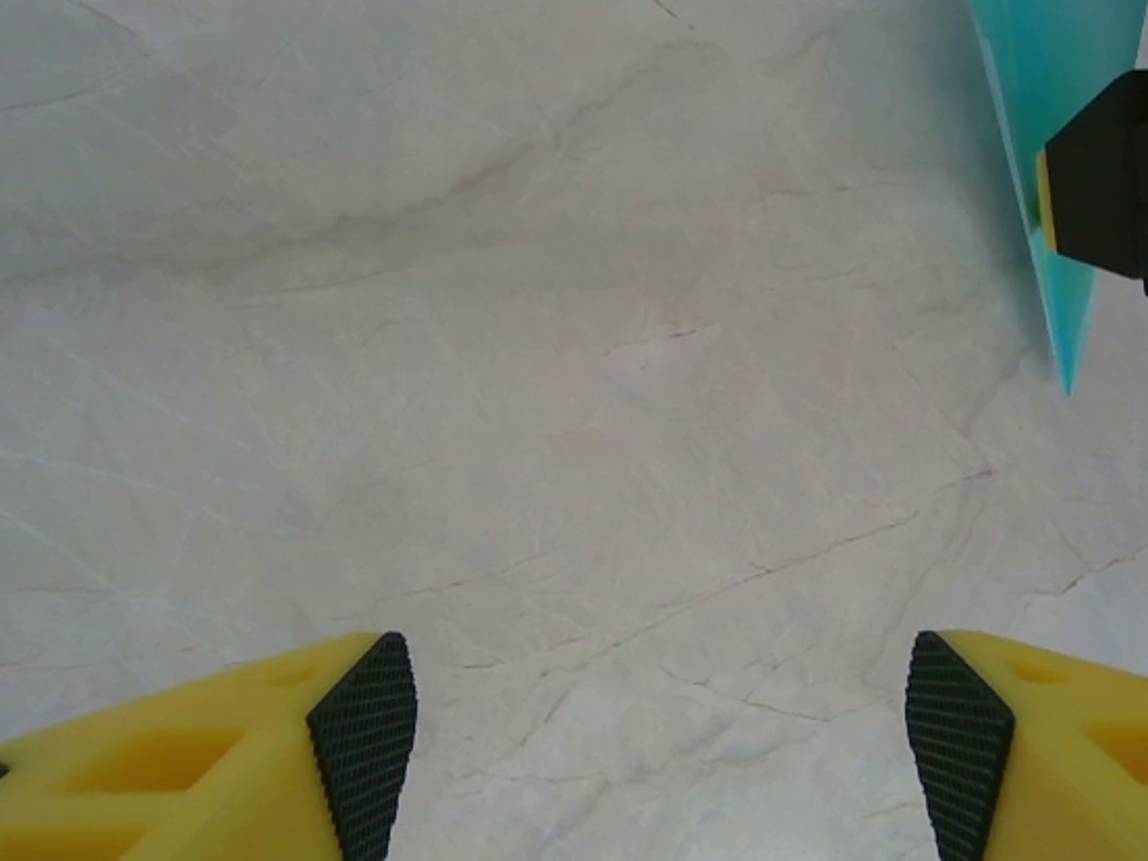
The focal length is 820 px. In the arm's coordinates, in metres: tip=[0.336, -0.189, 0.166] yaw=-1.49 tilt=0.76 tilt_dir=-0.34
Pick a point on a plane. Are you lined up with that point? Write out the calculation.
Plane: at (1049, 52)
Going straight down, the gripper lands at: (463, 605)
Gap right in the picture ≈ 0.188 m
Gap up in the picture ≈ 0.185 m
Picture right, in the arm's axes = (cos(yaw), sin(yaw)) = (cos(-1.49), sin(-1.49)) = (0.081, -0.997)
Picture up, in the arm's axes = (-sin(yaw), cos(yaw)) = (0.997, 0.081)
Move = gap right × picture right + gap up × picture up = 0.188 × (0.081, -0.997) + 0.185 × (0.997, 0.081) = (0.200, -0.172) m
Goal = tip + move = (0.336, -0.189) + (0.200, -0.172) = (0.536, -0.361) m
Distance to move = √(0.200² + (-0.172)²) = 0.264 m
Lined up (within 0.02 m)? 0.264 ≥ 0.02, so no
